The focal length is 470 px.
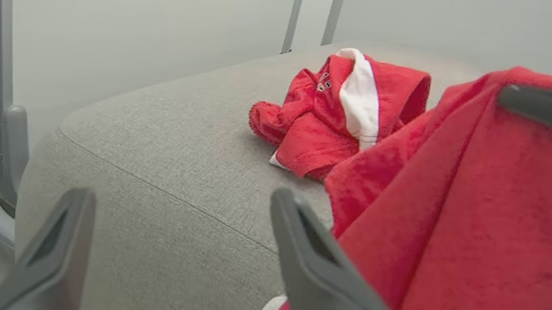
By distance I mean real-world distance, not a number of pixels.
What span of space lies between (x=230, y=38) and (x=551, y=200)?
1.128m

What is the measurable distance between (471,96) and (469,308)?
9.6cm

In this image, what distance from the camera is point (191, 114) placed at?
51.3cm

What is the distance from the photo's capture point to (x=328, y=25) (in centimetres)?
153.4

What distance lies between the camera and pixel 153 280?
401 mm

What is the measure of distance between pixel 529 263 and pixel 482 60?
50.22 inches

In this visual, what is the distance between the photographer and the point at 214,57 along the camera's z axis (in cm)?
123.3

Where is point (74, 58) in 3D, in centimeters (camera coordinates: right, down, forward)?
(-36.0, -17.5, 79.4)

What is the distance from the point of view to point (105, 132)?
0.469 meters

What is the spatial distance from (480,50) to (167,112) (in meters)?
1.103

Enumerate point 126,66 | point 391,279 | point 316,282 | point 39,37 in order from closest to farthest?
point 316,282
point 391,279
point 39,37
point 126,66

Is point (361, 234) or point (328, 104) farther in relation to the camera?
point (328, 104)

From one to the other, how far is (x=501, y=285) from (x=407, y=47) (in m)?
1.172

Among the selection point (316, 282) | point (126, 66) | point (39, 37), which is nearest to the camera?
point (316, 282)

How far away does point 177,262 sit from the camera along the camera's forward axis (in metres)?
0.388

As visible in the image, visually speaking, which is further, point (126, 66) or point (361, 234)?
point (126, 66)

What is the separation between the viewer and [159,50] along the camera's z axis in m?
1.008

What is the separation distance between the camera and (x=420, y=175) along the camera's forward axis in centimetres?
22.8

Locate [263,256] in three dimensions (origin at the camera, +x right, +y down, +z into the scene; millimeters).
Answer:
(-10, 79, 367)

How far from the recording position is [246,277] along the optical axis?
0.365 metres

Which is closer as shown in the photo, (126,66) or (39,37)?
(39,37)

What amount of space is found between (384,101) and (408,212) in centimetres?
21.2

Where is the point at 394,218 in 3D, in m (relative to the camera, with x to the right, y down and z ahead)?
(0.056, 0.031, 0.236)
